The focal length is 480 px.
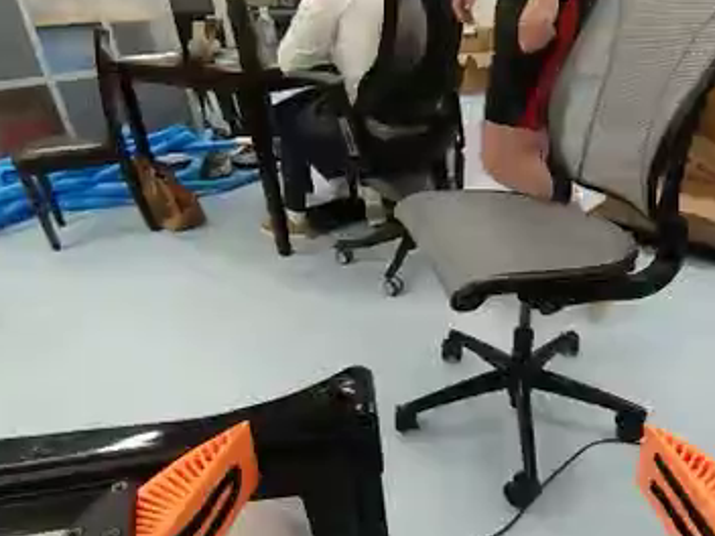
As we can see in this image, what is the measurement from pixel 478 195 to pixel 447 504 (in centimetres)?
74.7

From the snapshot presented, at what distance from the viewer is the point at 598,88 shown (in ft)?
3.528

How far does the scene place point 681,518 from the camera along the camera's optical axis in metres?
0.124

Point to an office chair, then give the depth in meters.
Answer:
(521, 266), 0.827 meters

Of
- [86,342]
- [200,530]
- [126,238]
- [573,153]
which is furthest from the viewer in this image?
[126,238]

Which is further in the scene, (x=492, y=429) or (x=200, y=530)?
(x=492, y=429)

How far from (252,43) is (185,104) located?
2.119 meters

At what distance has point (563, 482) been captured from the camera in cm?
101.9

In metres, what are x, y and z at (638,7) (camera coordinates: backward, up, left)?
(-0.988, 0.545, -0.585)

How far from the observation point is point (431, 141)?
1903 mm

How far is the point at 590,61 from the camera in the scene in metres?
1.112

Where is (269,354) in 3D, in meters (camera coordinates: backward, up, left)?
(-1.660, -0.293, 0.283)

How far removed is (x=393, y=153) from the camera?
1.863 meters

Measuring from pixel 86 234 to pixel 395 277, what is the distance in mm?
1774

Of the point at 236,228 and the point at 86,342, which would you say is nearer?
the point at 86,342

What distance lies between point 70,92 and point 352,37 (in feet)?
8.149

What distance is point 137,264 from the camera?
2.426 meters

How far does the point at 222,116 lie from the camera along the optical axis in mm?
4114
